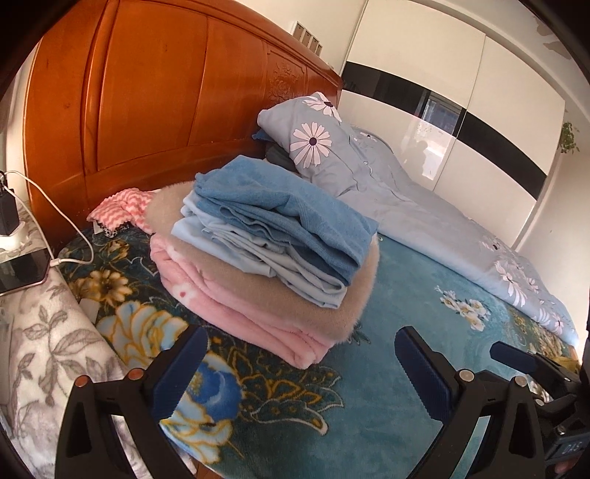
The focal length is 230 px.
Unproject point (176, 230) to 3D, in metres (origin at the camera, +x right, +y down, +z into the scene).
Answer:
(-0.144, -0.033, 0.242)

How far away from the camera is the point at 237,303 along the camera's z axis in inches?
10.44

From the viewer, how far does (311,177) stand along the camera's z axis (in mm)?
680

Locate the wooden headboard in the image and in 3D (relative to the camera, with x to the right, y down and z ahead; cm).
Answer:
(148, 111), at (-32.1, -31.7, 33.1)

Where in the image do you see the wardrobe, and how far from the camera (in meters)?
(461, 111), 1.198 meters

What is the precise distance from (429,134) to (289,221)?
1909 mm

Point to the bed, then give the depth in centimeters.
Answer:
(376, 374), 28.8 centimeters

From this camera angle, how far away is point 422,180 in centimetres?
165.2

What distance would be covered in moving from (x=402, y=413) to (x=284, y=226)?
0.973ft

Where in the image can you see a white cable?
[48, 199]

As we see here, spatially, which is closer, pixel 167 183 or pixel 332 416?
pixel 332 416

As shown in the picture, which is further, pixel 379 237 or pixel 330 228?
pixel 379 237

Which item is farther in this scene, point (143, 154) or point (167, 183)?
point (167, 183)

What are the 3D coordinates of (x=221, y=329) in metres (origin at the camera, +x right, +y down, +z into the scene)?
(-0.103, 0.096, 0.286)

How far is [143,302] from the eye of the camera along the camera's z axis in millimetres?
265

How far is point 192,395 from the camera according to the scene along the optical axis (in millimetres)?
201

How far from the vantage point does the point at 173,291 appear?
28.5 centimetres

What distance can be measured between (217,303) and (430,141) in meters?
1.981

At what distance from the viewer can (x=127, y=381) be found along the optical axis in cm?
5.4

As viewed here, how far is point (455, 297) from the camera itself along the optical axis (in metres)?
0.518

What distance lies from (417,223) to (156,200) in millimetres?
737
